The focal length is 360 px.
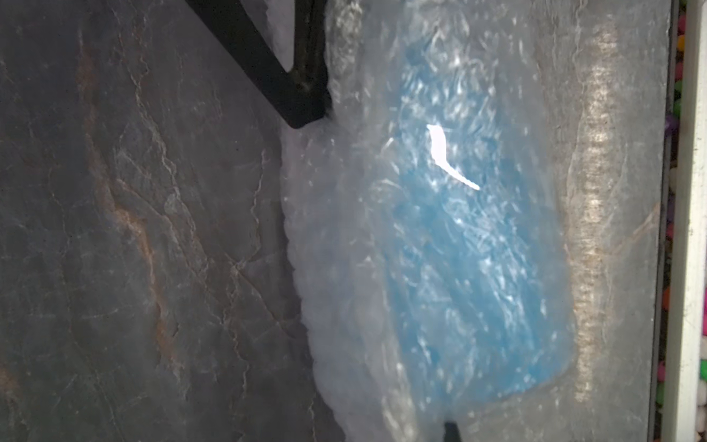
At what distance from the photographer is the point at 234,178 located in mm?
199

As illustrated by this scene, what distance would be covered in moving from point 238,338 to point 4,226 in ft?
0.481

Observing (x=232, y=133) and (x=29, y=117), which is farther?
(x=29, y=117)

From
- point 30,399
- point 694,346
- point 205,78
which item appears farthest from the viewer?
point 30,399

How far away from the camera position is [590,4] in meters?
0.152

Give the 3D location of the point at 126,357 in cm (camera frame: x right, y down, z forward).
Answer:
(-11.8, 6.9, 21.6)

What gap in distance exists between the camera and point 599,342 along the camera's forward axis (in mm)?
148

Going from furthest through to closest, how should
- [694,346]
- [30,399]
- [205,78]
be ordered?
[30,399]
[205,78]
[694,346]

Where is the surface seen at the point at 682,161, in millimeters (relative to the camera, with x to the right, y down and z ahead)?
(151, -26, 141)

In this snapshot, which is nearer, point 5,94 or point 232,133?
point 232,133

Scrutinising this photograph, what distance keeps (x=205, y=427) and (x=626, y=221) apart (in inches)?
9.13

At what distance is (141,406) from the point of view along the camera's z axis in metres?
0.213

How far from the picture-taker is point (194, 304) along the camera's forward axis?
20.5 centimetres

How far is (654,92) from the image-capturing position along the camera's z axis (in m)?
0.143

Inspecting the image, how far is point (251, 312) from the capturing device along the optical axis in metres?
0.196

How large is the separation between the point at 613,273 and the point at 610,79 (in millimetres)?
84

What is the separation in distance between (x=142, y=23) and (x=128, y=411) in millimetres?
192

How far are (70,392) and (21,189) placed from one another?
4.21 inches

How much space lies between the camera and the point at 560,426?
0.149 m

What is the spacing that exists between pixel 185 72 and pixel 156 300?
0.112 meters

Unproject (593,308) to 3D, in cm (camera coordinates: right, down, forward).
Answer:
(11.2, 3.8, 14.9)

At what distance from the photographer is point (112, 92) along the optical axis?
0.220 meters

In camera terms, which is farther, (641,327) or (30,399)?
(30,399)
